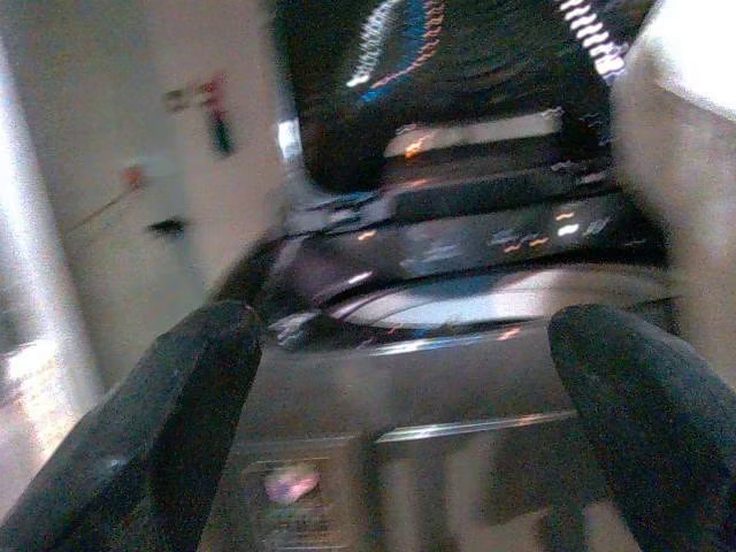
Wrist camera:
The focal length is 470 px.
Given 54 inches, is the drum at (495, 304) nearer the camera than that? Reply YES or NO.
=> YES.
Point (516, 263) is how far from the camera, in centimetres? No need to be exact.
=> About 65 centimetres.
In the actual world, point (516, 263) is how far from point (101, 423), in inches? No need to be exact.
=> About 25 inches.
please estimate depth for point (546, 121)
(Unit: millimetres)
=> About 610 millimetres.
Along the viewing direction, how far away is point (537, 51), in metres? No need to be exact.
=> About 0.58 metres.
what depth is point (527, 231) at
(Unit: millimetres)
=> About 638 millimetres.
